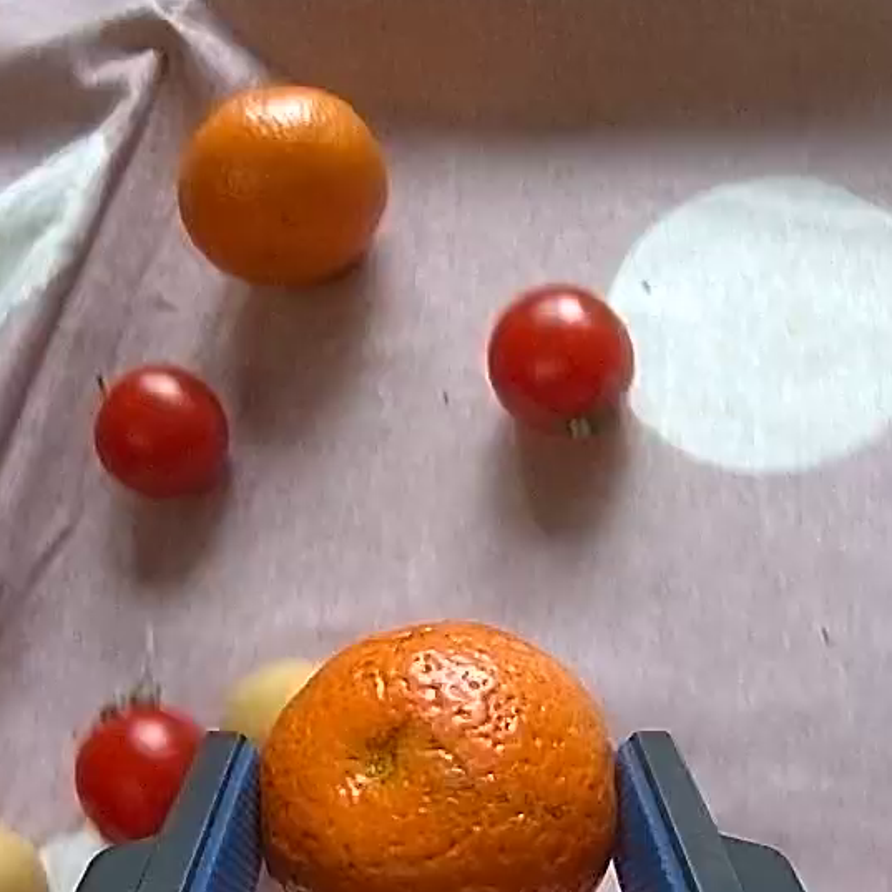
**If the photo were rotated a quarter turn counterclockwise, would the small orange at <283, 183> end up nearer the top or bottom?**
Bottom.

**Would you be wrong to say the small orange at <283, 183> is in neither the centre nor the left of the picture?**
Yes.

